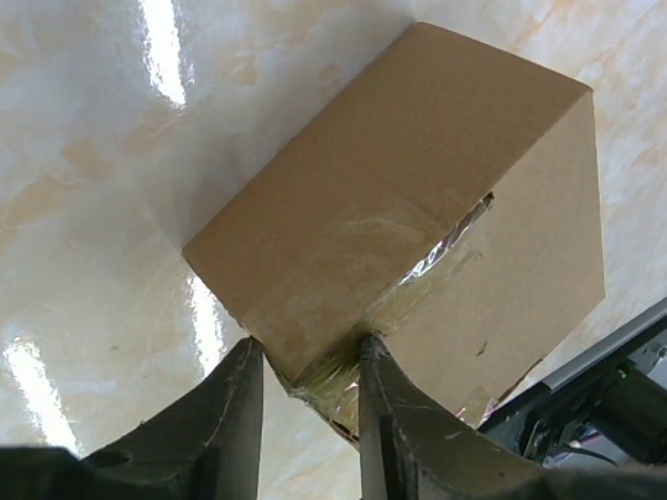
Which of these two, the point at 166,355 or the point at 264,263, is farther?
the point at 166,355

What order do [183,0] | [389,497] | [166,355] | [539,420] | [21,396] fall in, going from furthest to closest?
[539,420]
[166,355]
[21,396]
[183,0]
[389,497]

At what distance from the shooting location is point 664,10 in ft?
0.858

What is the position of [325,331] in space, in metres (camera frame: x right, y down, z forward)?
(-0.002, 0.019, 0.134)

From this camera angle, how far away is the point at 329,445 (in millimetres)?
283

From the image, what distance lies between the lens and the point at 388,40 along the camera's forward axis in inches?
6.88

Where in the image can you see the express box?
(414, 190)

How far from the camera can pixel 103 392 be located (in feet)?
0.577

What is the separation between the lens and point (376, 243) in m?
0.140

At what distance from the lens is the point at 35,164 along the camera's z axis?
5.09 inches

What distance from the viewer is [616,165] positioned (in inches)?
12.32

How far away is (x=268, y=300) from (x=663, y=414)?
0.424 metres

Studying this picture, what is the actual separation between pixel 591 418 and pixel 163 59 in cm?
47.5

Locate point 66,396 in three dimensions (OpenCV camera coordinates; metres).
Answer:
(-0.082, 0.045, 0.168)

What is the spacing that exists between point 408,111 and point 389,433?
0.097 meters

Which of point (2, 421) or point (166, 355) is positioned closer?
point (2, 421)

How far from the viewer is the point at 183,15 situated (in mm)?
134

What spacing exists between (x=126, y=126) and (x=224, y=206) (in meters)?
0.039
